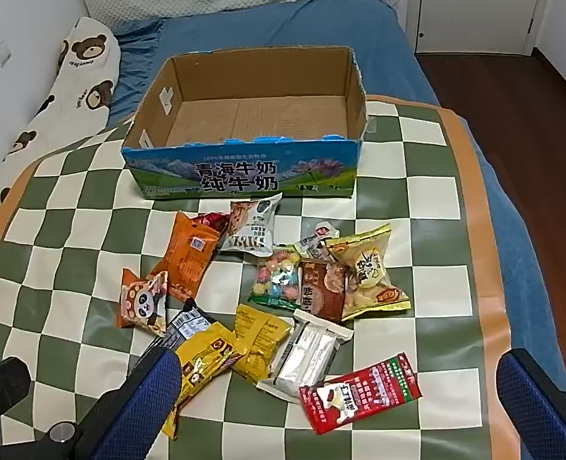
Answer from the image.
Which lies at a shorter distance from the camera: the red packet seen at (363,393) or the empty open cardboard milk box seen at (248,174)?
A: the red packet
B: the empty open cardboard milk box
Answer: A
Which lies at a shorter distance from the camera: the bear-print pillow seen at (75,87) or the orange panda packet seen at (144,300)?
A: the bear-print pillow
B: the orange panda packet
Answer: B
Which lies at a shorter distance from the camera: the spot at (132,83) or the yellow bar seen at (205,362)?
A: the yellow bar seen at (205,362)
B: the spot at (132,83)
Answer: A
Which lies at a shorter distance from the camera: the white packet seen at (307,356) or the blue sheet seen at (279,25)?
A: the white packet
B: the blue sheet
Answer: A
Which lies at a shorter distance from the camera: the spot at (88,315) or the spot at (350,130)?
A: the spot at (350,130)
B: the spot at (88,315)
Answer: B
Which lies at a shorter distance from the camera: the spot at (52,63) or the spot at (53,355)?
A: the spot at (53,355)
B: the spot at (52,63)
Answer: A
I want to know how far the spot at (126,70) is from the camera.
A: 322 cm
B: 67 cm
C: 705 cm
D: 147 cm
Answer: D
